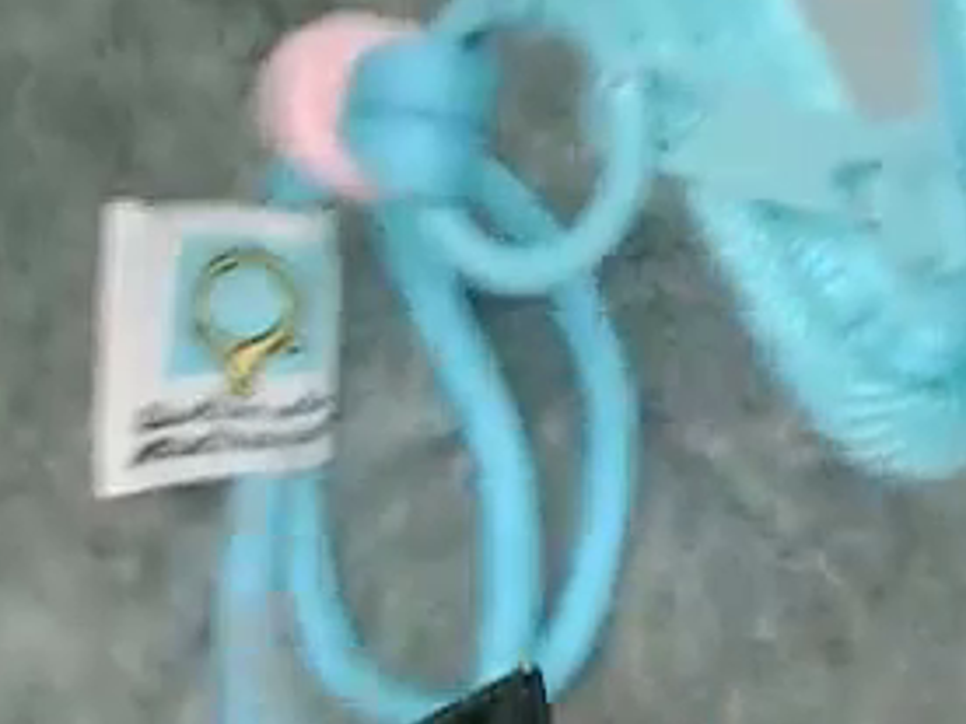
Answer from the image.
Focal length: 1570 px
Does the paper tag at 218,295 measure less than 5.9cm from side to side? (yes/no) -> Yes.
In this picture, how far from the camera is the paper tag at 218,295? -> 176mm.
